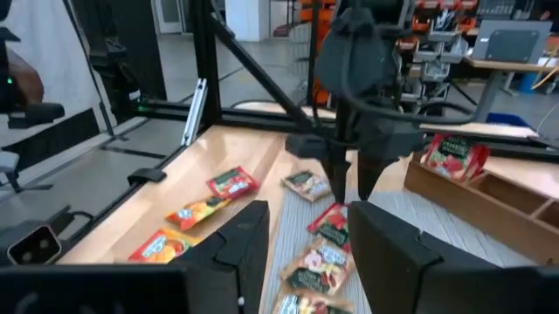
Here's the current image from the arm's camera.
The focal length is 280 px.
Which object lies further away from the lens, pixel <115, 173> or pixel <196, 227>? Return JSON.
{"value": "pixel <115, 173>"}
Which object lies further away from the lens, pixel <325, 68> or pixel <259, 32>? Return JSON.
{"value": "pixel <259, 32>"}
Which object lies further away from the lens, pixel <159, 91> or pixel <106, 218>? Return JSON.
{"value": "pixel <159, 91>"}
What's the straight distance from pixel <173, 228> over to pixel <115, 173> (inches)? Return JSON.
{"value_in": 77.6}
